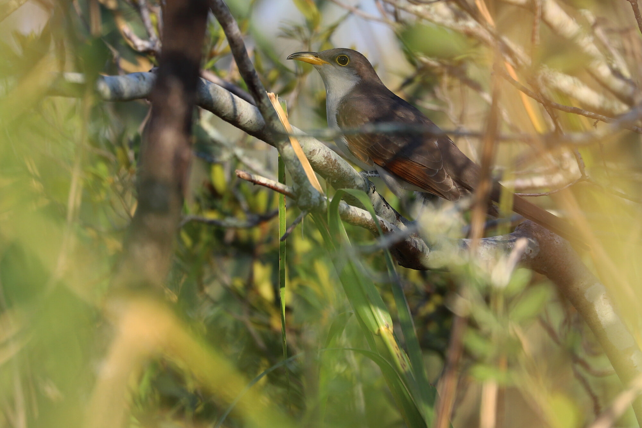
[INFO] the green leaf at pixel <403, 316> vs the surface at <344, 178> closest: the green leaf at pixel <403, 316>
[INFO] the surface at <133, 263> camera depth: 32.4 centimeters
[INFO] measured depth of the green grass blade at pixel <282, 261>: 48.9 centimeters
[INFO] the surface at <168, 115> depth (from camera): 32.7 centimeters
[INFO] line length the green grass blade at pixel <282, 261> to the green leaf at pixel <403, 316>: 10.9 centimeters
